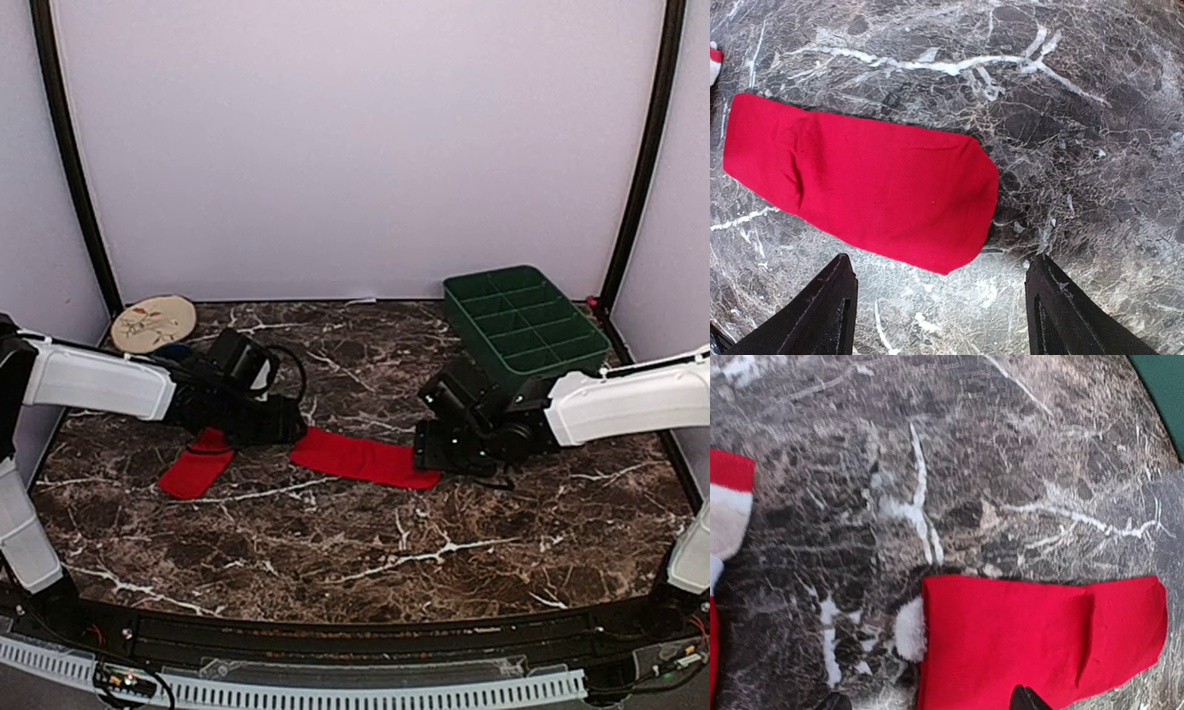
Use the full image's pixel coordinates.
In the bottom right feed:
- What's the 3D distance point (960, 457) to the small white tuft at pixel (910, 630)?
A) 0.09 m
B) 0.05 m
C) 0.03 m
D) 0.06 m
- A
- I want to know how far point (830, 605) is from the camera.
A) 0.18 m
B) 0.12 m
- B
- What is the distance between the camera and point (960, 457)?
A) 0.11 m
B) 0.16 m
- B
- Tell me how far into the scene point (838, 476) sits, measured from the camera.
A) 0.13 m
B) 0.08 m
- A
